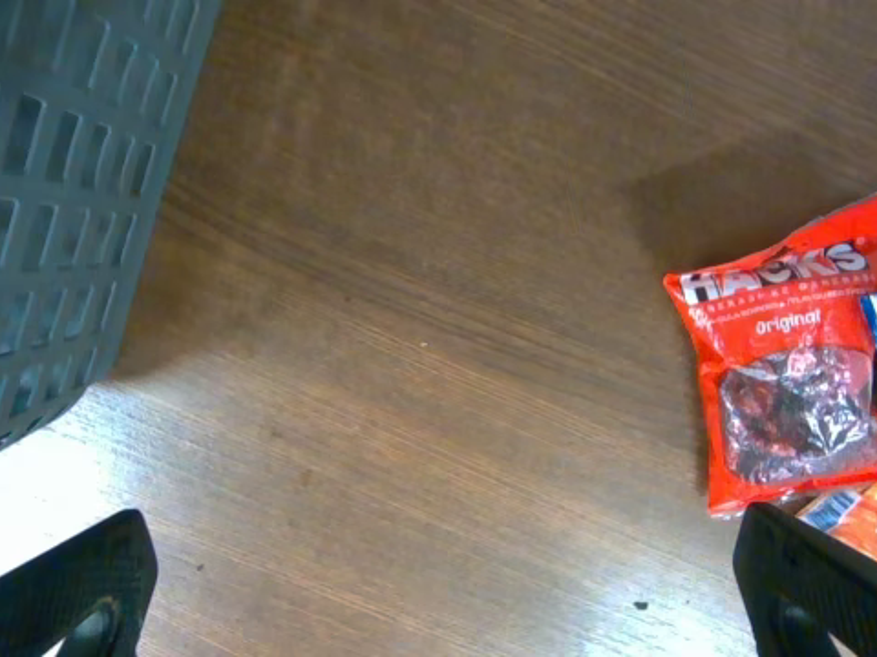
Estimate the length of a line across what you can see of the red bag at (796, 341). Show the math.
Real size ≈ 13.0 cm
Opposite edges: (778, 245), (824, 487)
Size in the image = √((824 - 778)² + (487 - 245)²) = 246 px
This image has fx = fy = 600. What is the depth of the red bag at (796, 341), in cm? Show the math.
Distance from the camera = focal length × real size / size in the image = 600 × 13.0 / 246 = 31.7 cm
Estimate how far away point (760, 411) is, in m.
0.31
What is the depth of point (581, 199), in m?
0.34
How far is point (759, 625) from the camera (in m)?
0.09
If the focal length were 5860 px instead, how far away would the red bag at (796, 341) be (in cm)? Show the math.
Distance from the camera = focal length × real size / size in the image = 5860 × 13.0 / 246 = 309.7 cm
